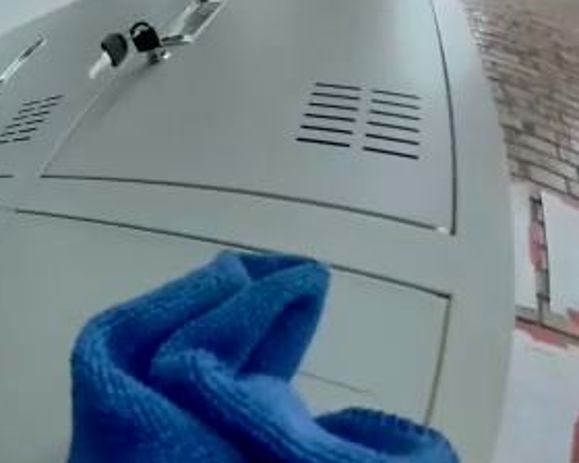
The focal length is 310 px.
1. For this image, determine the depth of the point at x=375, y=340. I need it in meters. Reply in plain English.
In camera coordinates, the point at x=375, y=340 has a depth of 0.116m.
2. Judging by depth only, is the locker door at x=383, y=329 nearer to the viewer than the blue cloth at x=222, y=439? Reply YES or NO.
NO
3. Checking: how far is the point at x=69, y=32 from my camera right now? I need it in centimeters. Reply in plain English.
The camera is separated from the point at x=69, y=32 by 36.5cm.
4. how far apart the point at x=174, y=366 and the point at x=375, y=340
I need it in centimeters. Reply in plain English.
Straight-line distance, the point at x=174, y=366 to the point at x=375, y=340: 8.2cm.
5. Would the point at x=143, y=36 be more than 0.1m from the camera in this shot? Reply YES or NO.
YES
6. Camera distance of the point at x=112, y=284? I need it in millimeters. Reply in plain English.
In this image, the depth of the point at x=112, y=284 is roughly 133mm.
